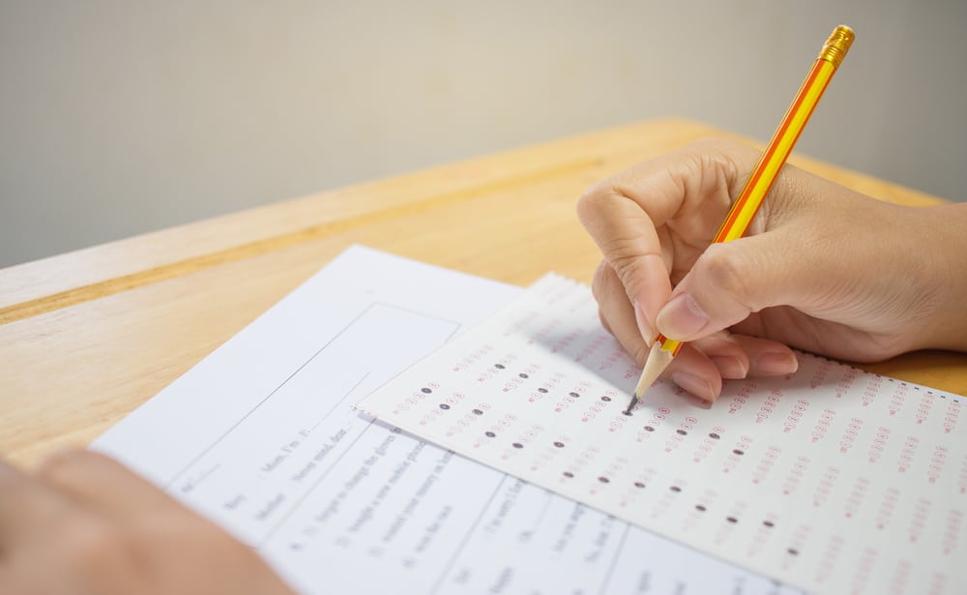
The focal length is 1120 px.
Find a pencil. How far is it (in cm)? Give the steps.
Location: (759, 182)
Endpoints: (629, 411), (849, 28)
Size in the image = √((849 − 629)² + (411 − 28)²) = 442 px
Real size ≈ 15.5 cm
Depth = focal length × real size / size in the image = 1120 × 15.5 / 442 = 39.3 cm
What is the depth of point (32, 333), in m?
0.407
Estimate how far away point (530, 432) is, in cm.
35.5
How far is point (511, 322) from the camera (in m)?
0.424
